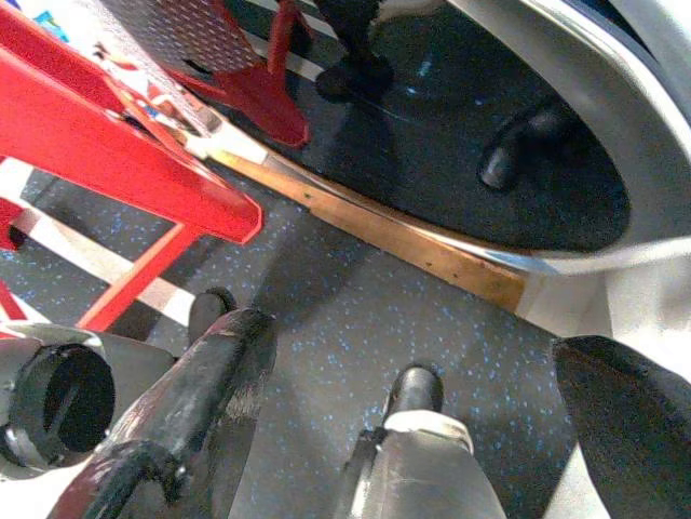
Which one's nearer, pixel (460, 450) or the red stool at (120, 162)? pixel (460, 450)
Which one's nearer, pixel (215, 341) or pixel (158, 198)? pixel (215, 341)
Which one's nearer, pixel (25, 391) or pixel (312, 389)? pixel (25, 391)
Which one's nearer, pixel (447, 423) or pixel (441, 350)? pixel (447, 423)
